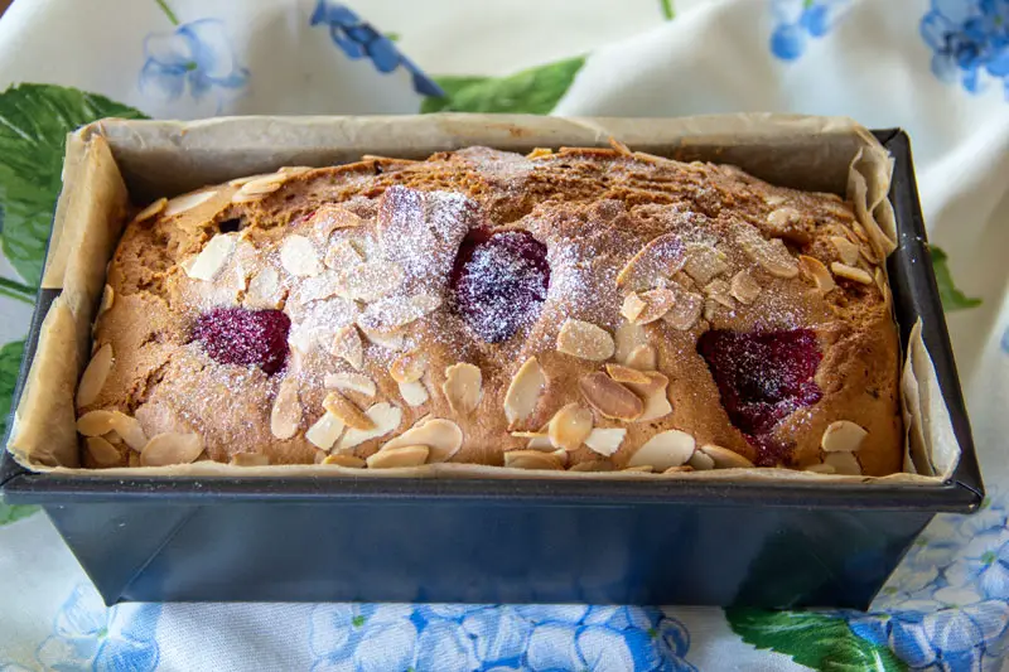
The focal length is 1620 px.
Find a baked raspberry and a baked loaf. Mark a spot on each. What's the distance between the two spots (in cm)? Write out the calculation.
Baked raspberry: pixel (763, 378), depth ≈ 39.5 cm
Baked loaf: pixel (500, 323), depth ≈ 39.3 cm
Difference across the image ≈ 6.6 cm
Depth difference = 39.5 − 39.3 = 0.2 cm
Straight-line distance = √(difference across the image² + depth difference²) = √(6.6² + 0.2²) = 6.6 cm
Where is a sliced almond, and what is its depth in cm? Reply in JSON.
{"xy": [431, 439], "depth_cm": 38.3}
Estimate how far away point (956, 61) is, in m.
0.496
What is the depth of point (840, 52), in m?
0.495
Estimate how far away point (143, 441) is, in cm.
38.6
